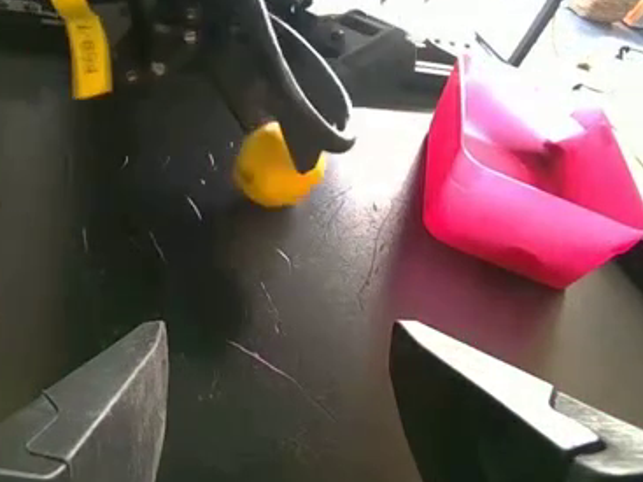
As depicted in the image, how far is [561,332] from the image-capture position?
38.5 cm

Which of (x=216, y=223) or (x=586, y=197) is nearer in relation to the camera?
(x=216, y=223)

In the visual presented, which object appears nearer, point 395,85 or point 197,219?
point 197,219

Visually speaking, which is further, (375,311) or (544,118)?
(544,118)

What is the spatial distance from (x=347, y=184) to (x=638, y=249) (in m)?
0.233

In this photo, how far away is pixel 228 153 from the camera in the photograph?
39.0 cm

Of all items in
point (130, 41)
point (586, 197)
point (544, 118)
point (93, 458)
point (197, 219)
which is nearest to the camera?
point (93, 458)

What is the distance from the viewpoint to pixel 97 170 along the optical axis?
33.2 cm

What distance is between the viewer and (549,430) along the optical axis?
68 millimetres

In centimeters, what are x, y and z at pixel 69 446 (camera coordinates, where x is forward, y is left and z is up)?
(5.7, 2.7, -2.2)

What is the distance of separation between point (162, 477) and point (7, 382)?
0.250 feet

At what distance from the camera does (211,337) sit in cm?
27.9

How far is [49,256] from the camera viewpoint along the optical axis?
27.4cm

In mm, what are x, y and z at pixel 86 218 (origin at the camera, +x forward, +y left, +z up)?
(301, 130, 13)

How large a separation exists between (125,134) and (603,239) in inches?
12.12

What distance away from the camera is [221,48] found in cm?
25.9

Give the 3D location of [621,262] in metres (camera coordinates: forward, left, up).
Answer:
(0.476, -0.228, -0.017)

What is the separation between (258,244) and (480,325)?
5.65 inches

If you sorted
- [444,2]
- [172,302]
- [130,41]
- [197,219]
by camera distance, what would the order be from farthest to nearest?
1. [444,2]
2. [197,219]
3. [172,302]
4. [130,41]

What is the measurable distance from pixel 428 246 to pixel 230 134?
0.522 ft

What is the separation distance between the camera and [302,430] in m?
0.262

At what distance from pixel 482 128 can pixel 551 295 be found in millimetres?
180

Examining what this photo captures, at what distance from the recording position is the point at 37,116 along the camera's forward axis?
346mm
